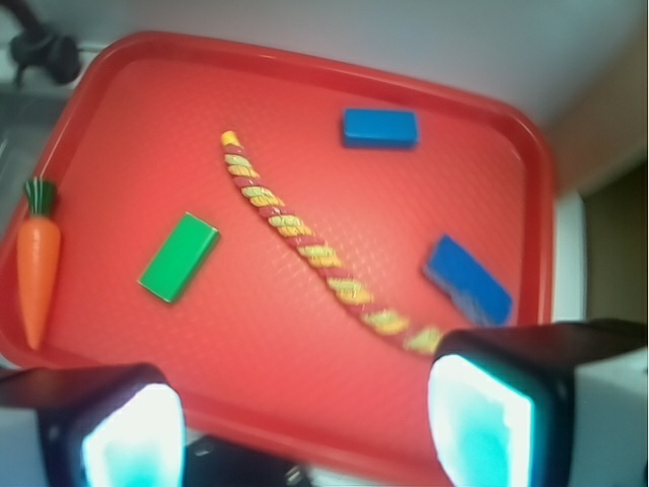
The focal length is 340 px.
camera depth of the spot at (335, 470):
8.5 inches
real distance the spot at (386, 377) to the spot at (364, 94):
9.6 inches
lens-to-spot at (279, 51) distance:
11.5 inches
the spot at (386, 377) distance from viewpoint:
9.8 inches
